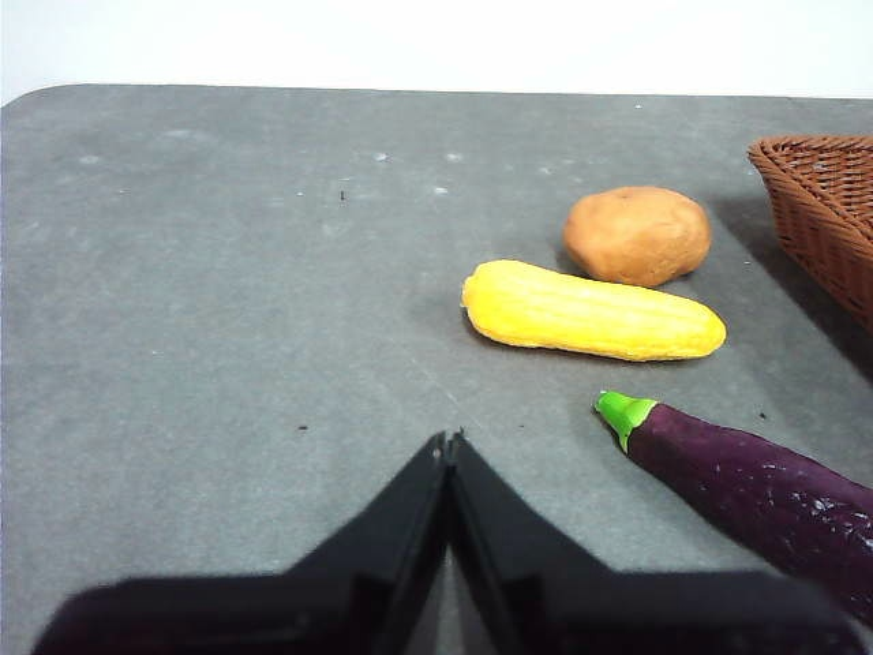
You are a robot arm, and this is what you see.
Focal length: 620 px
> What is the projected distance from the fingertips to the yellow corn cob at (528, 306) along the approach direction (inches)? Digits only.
6.9
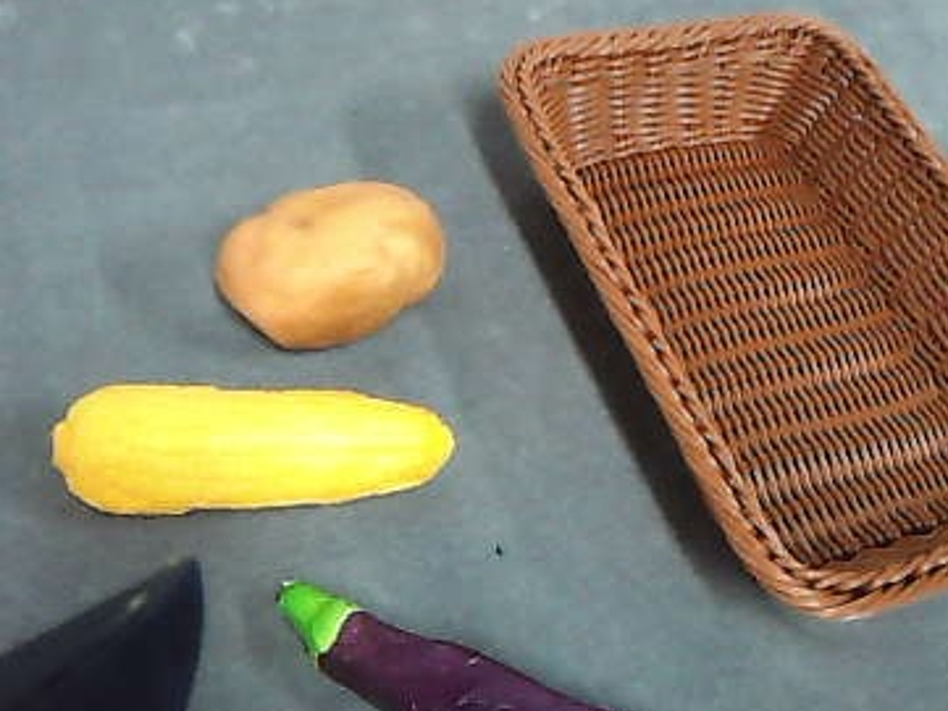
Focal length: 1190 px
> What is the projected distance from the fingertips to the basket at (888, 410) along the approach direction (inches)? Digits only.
14.6
